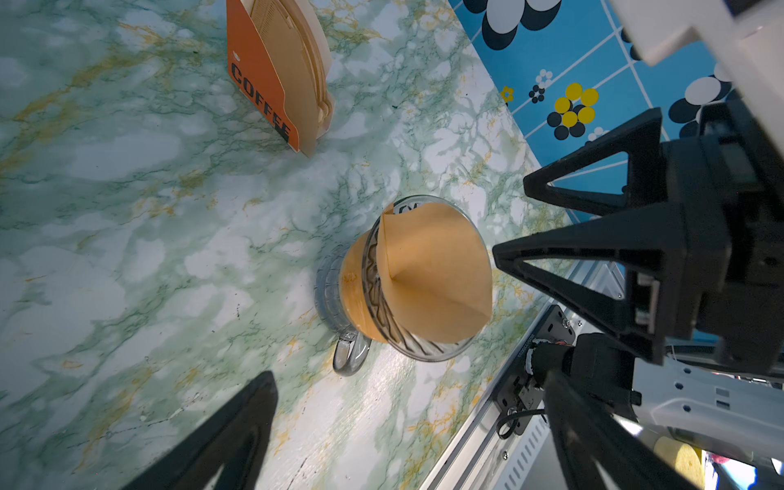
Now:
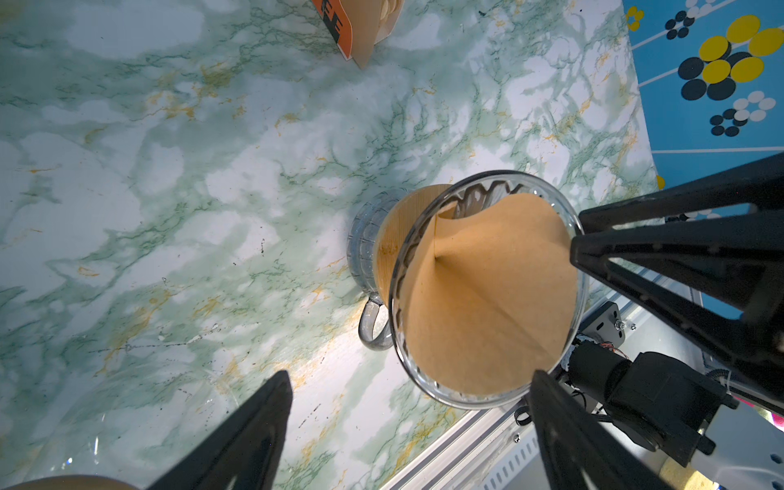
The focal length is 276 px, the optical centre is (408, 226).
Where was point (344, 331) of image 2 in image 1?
[321, 377]
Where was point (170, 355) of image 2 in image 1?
[152, 434]
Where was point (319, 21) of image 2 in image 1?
[272, 129]
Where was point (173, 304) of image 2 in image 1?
[155, 380]
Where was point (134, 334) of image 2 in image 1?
[115, 419]
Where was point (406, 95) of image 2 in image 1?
[347, 170]
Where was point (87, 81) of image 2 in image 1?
[82, 200]
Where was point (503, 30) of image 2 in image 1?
[413, 115]
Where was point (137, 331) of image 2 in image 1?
[119, 415]
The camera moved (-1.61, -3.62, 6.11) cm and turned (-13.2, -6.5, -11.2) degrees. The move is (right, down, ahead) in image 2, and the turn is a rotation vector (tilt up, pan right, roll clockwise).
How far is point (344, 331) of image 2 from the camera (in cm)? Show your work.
Same point in image 1: (321, 377)
Lens distortion: small, but non-square pixels can throw off triangulation
Estimated depth ≈ 27.9 cm
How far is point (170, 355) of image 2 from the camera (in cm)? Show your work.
Same point in image 1: (152, 434)
Lens distortion: small, but non-square pixels can throw off triangulation
Estimated depth ≈ 22.8 cm
